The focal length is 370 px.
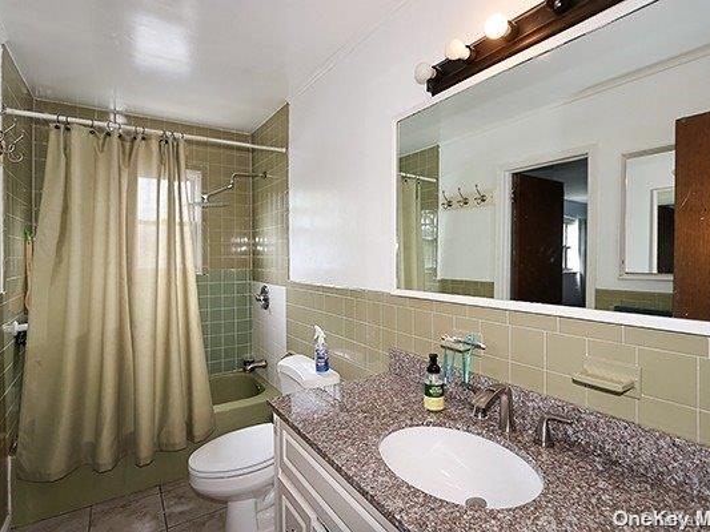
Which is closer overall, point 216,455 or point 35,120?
point 216,455

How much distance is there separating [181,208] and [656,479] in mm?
2313

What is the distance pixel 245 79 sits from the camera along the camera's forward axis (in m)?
2.09

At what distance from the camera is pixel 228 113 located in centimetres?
260

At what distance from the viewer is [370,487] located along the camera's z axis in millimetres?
776

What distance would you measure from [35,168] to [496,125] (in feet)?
8.87

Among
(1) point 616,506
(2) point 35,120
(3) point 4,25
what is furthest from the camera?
(2) point 35,120

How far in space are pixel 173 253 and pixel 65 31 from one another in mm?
1123

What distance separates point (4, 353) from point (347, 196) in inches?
70.5

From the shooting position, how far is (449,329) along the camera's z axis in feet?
4.17

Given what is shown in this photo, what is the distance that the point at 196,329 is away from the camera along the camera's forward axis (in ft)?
7.21

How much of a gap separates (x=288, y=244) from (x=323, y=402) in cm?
139

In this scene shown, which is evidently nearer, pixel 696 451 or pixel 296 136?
pixel 696 451

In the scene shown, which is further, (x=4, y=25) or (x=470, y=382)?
(x=4, y=25)

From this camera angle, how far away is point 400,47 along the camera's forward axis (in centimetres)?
145

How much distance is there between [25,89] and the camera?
2.12 meters

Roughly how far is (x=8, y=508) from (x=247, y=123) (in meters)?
2.65

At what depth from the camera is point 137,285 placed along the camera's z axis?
2071 mm

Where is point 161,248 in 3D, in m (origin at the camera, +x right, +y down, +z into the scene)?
(-1.12, -0.10, 2.11)

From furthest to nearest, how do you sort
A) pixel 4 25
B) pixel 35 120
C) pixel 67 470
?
pixel 35 120 → pixel 67 470 → pixel 4 25

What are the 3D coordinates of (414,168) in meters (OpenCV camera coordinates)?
(0.24, -0.39, 1.45)

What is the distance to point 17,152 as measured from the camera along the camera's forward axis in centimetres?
195

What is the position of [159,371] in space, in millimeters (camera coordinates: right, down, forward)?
(-1123, 607, 2095)
